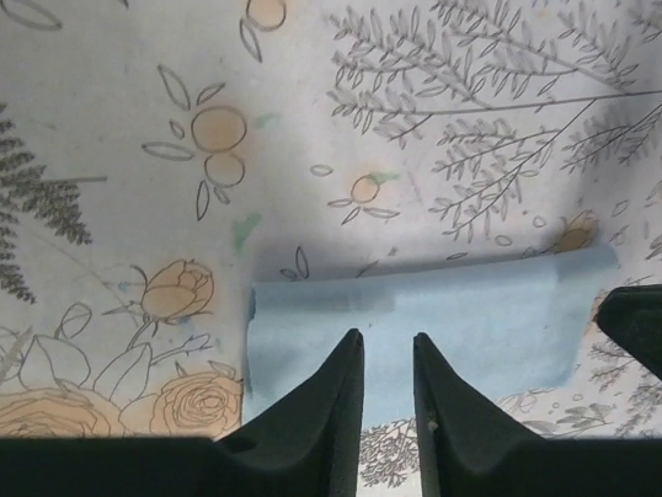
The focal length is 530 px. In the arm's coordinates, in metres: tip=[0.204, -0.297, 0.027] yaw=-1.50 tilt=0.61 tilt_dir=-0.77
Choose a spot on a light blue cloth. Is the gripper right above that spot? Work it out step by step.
Light blue cloth: pixel (501, 313)
Where the gripper would land: (361, 308)
Offset right in the picture ~ 0.055 m
Offset up in the picture ~ -0.018 m
Picture right, in the arm's axes = (cos(yaw), sin(yaw)) = (cos(-1.50), sin(-1.50)) = (0.071, -0.997)
Picture up, in the arm's axes = (-sin(yaw), cos(yaw)) = (0.997, 0.071)
Move = offset right * picture right + offset up * picture up = 0.055 * (0.071, -0.997) + (-0.018) * (0.997, 0.071) = (-0.014, -0.056) m
Goal = tip + move = (0.204, -0.297) + (-0.014, -0.056) = (0.190, -0.353) m
Distance to move = sqrt((-0.014)**2 + (-0.056)**2) = 0.058 m
Lined up (within 0.02 m)? 0.058 >= 0.02, so no
